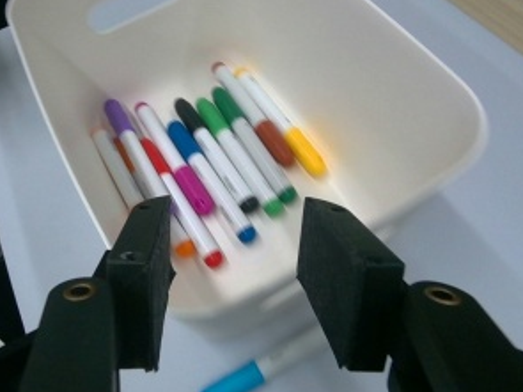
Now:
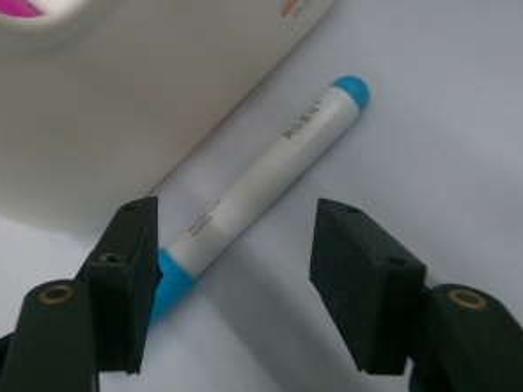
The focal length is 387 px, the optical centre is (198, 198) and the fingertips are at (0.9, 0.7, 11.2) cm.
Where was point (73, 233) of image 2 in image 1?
[206, 337]
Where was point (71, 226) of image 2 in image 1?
[205, 329]
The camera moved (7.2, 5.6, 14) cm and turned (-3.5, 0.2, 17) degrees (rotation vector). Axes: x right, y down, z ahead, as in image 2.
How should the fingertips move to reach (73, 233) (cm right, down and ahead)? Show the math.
Match in image 1: (206, 337)
Lens distortion: small
With the camera's turn undone = (206, 337) rotated by (3.5, -0.2, -17) degrees = (241, 303)
Shift in x = 241 - 73 = 168 px
Pixels from centre = 241 - 198 = 43 px
Depth = (focal length × move right - pixels from centre × move ahead) / shift = (387 × 7.2 - 43 × 14) / 168 = (2786.4 - 602) / 168 = 2184.4 / 168 = 13.0 cm
Right of the camera = (x - centre x) × depth / focal length = (73 - 198) × 13.0 / 387 = -4.2 cm
Down from the camera = (y - centre y) × depth / focal length = (233 - 198) × 13.0 / 387 = 1.2 cm
From the fingertips = (right, down, depth) - fingertips = (-4.2, 1.2, 13.0) - (0.9, 0.7, 11.2) = (-5.1, 0.5, 1.8) cm
Would the fingertips close on that exact spot? no
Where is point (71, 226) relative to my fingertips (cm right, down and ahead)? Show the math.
Match in image 1: (205, 329)
Lens distortion: small
With the camera's turn undone = (205, 329) rotated by (3.5, -0.2, -17) degrees = (237, 296)
Shift in x = 237 - 71 = 166 px
Pixels from centre = 237 - 198 = 39 px
Depth = (focal length × move right - pixels from centre × move ahead) / shift = (387 × 7.2 - 39 × 14) / 166 = (2786.4 - 546) / 166 = 2240.4 / 166 = 13.5 cm
Right of the camera = (x - centre x) × depth / focal length = (71 - 198) × 13.5 / 387 = -4.4 cm
Down from the camera = (y - centre y) × depth / focal length = (226 - 198) × 13.5 / 387 = 1.0 cm
From the fingertips = (right, down, depth) - fingertips = (-4.4, 1.0, 13.5) - (0.9, 0.7, 11.2) = (-5.3, 0.3, 2.3) cm
Would the fingertips close on that exact spot? no
